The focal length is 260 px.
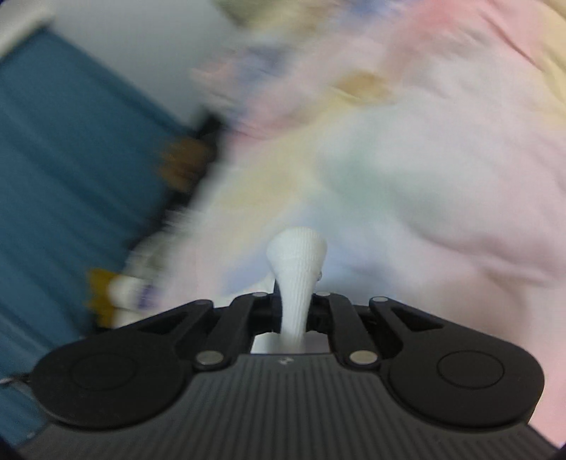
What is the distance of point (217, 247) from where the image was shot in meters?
0.408

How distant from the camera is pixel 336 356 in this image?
0.059m

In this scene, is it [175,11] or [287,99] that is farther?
[175,11]

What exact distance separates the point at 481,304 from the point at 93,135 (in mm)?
1864

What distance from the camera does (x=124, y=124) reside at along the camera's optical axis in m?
1.404

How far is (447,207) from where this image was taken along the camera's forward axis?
6.25 inches

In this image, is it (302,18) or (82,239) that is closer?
(302,18)

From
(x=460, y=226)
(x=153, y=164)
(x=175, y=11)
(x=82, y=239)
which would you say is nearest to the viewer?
(x=460, y=226)

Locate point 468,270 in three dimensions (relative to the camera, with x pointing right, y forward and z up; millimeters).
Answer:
(112, 135, -30)

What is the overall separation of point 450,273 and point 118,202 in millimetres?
1684

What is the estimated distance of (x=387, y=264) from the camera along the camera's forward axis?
191mm

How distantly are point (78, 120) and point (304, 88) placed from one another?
5.261 ft

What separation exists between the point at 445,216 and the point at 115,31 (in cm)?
188.8

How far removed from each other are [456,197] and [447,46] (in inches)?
9.07

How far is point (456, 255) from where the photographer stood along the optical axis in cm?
14.7

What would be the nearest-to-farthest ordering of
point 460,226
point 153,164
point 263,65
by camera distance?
point 460,226
point 263,65
point 153,164

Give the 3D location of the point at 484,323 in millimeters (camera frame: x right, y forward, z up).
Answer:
(111, 112, -58)

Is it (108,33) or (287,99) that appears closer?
(287,99)

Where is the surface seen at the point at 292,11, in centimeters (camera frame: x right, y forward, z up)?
(1.0, 49.6, 51.5)

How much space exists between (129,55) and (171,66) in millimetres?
345

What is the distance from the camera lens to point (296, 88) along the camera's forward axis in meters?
0.471

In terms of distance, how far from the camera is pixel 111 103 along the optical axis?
1330mm

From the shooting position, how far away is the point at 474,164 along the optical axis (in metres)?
0.147
